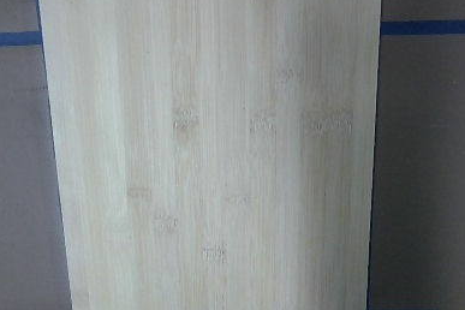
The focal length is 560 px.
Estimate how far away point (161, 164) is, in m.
0.420
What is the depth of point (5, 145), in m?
0.431
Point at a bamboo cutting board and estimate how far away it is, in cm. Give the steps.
Position in the image: (212, 23)
Edges: (51, 105), (375, 105)
Span in pixels = 375 - 51 = 324 px
Real span ~ 23.8 cm
Distance from the camera = focal length * real span / span in pixels = 560 * 23.8 / 324 = 41.1 cm
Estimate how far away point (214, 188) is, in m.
0.425
